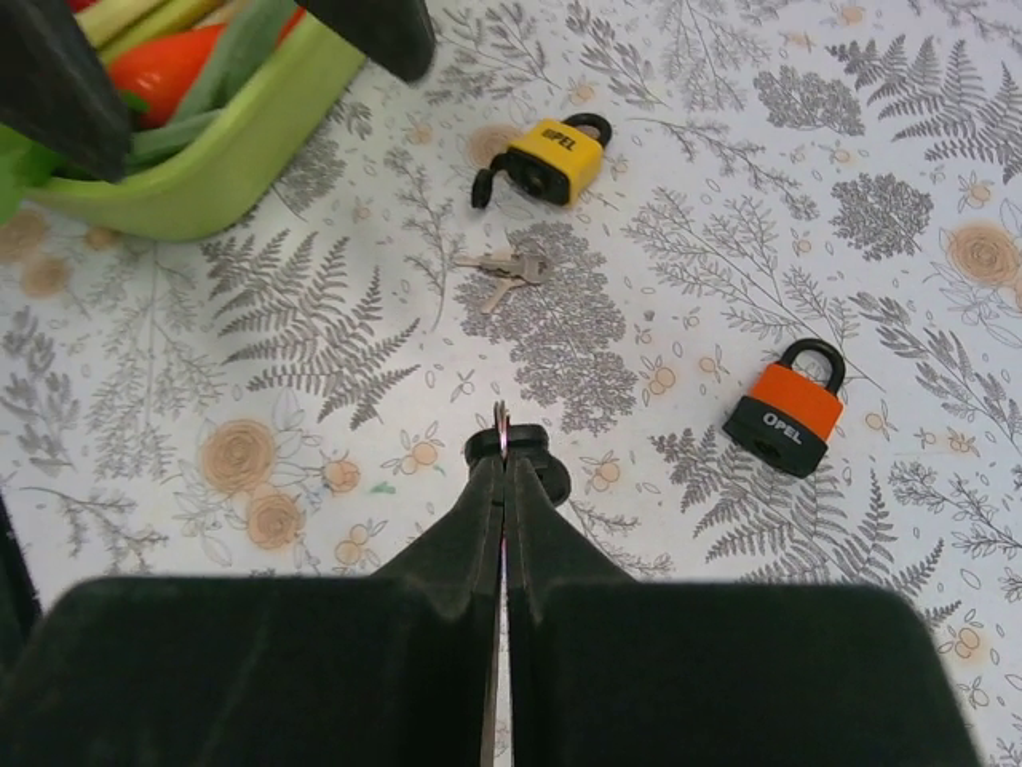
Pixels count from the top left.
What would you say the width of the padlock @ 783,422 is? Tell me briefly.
It measures about 40 mm.

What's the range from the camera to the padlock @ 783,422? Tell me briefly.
The depth is 297 mm.

